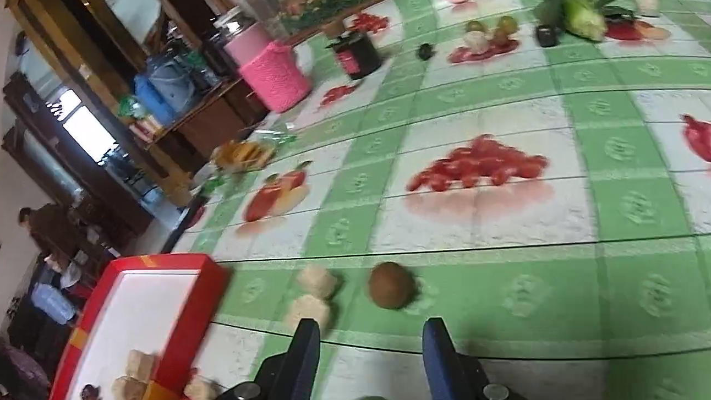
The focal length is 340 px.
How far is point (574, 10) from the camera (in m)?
0.234
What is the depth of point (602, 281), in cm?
12.8
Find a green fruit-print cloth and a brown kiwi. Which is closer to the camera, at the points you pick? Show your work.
Green fruit-print cloth: at (565, 278), depth ≈ 14.0 cm
Brown kiwi: at (389, 285), depth ≈ 16.7 cm
Compare the depths: 14.0 < 16.7
Answer: green fruit-print cloth
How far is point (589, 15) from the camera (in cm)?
22.5
